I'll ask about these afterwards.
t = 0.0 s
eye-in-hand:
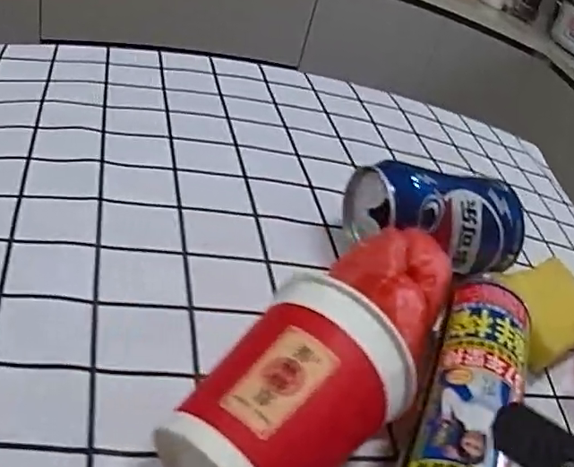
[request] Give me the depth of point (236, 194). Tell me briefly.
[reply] Around 339 millimetres.
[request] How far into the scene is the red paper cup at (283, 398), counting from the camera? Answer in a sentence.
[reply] Its depth is about 172 millimetres.
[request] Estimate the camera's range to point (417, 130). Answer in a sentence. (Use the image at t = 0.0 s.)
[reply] I'd estimate 508 millimetres.
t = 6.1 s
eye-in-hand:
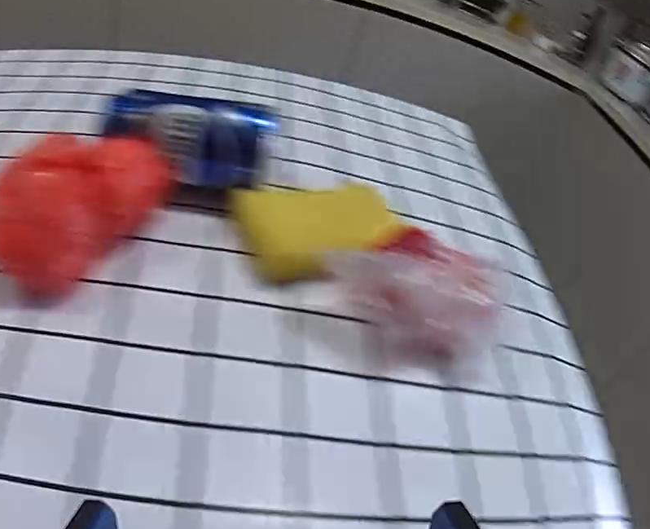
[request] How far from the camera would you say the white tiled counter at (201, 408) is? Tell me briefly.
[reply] Maybe 215 millimetres.
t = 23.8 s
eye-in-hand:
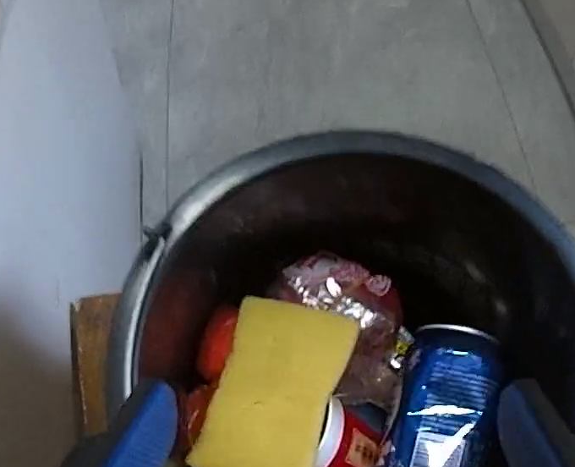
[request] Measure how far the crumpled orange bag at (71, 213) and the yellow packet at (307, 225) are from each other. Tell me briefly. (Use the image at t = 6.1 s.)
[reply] approx 133 millimetres
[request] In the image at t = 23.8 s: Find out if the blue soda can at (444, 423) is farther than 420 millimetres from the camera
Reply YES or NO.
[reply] NO
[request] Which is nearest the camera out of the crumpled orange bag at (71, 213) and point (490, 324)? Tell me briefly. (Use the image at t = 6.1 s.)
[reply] The crumpled orange bag at (71, 213).
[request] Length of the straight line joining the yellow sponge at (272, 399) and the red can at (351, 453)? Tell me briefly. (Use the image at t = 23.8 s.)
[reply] Somewhere around 66 millimetres.
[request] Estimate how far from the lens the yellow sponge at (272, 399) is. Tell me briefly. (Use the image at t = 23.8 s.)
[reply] Around 253 millimetres.
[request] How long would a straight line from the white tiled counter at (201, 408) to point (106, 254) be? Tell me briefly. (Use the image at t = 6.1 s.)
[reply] Looks like 110 millimetres.
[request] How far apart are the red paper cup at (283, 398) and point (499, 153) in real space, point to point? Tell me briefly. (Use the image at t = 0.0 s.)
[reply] Estimated: 468 millimetres.
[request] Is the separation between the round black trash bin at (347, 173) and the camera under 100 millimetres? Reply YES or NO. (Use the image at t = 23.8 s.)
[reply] NO
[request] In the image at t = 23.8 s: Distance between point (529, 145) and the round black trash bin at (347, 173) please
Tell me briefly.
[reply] ~994 millimetres
